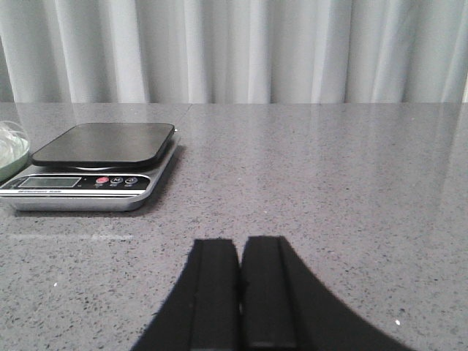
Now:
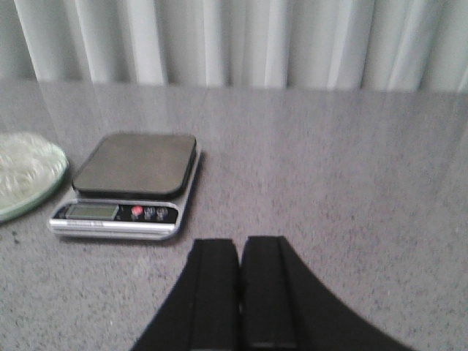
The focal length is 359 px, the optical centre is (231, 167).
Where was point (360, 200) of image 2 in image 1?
[354, 176]
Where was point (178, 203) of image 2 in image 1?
[150, 175]
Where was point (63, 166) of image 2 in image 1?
[24, 148]
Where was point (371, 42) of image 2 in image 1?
[351, 56]
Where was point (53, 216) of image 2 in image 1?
[4, 187]
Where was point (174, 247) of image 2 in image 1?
[143, 216]
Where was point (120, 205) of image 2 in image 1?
[83, 176]
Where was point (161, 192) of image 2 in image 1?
[131, 161]
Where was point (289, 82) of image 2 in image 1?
[273, 99]
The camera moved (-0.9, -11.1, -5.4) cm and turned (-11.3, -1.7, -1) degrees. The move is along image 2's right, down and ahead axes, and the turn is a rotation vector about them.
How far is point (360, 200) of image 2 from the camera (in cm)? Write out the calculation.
Match in image 1: (354, 176)
Lens distortion: small
With the camera's turn undone = (354, 176) rotated by (11.3, 1.7, 1) degrees = (368, 107)
Shift in y = 107 - 200 = -93 px
Pixels from centre = 107 - 167 = -60 px
Depth = (focal length * move down - pixels from centre * move ahead) / shift = (359 * (-11.1) - (-60) * (-5.4)) / (-93) = (-3984.9 - 324) / (-93) = -4308.9 / (-93) = 46.3 cm
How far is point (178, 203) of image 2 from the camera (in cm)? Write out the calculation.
Match in image 1: (150, 175)
Lens distortion: small
With the camera's turn undone = (150, 175) rotated by (11.3, 1.7, 1) degrees = (160, 102)
Shift in y = 102 - 203 = -101 px
Pixels from centre = 102 - 167 = -65 px
Depth = (focal length * move down - pixels from centre * move ahead) / shift = (359 * (-11.1) - (-65) * (-5.4)) / (-101) = (-3984.9 - 351) / (-101) = -4335.9 / (-101) = 42.9 cm
